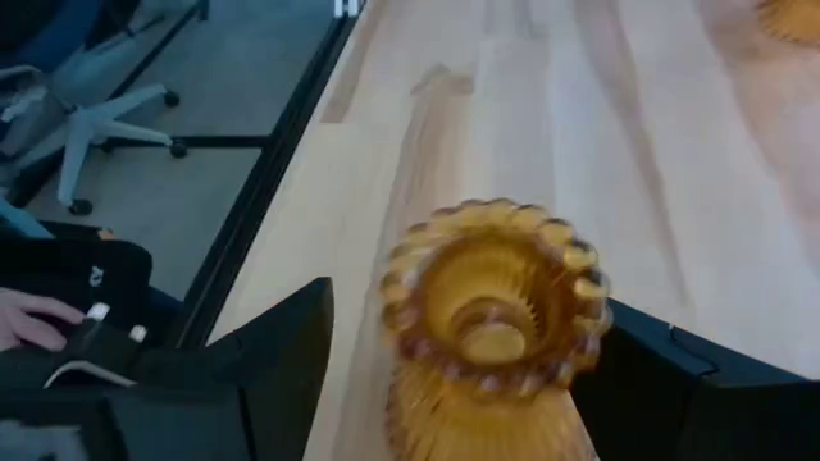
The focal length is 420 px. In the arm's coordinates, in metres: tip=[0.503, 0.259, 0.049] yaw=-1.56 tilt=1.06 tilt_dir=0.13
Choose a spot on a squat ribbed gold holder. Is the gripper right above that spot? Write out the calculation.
Squat ribbed gold holder: pixel (496, 315)
Going straight down, the gripper lands at: (448, 301)
Error right in the image: about 0.011 m
Error up in the image: about -0.013 m
Image right, in the arm's axes = (cos(yaw), sin(yaw)) = (cos(-1.56), sin(-1.56)) = (0.011, -1.000)
Image up, in the arm's axes = (-sin(yaw), cos(yaw)) = (1.000, 0.011)
Move = error right * image right + error up * image up = 0.011 * (0.011, -1.000) + (-0.013) * (1.000, 0.011) = (-0.013, -0.011) m
New position = tip + move = (0.503, 0.259) + (-0.013, -0.011) = (0.490, 0.248) m
Length of the move = sqrt((-0.013)^2 + (-0.011)^2) = 0.017 m
Lined up (within 0.02 m)? 0.017 < 0.02, so yes
